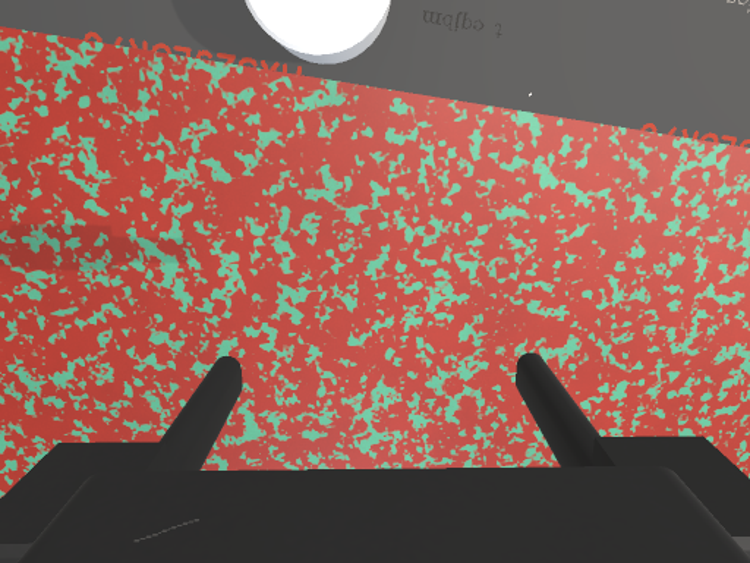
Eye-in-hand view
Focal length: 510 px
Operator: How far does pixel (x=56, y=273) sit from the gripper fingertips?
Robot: 18.1 cm
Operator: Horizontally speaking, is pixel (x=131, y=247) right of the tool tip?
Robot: no
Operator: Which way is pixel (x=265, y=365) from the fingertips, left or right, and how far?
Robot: left: 5.2 cm
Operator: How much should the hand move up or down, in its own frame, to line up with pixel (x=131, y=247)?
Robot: up: 0.5 cm
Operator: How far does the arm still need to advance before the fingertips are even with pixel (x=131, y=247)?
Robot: 11.2 cm
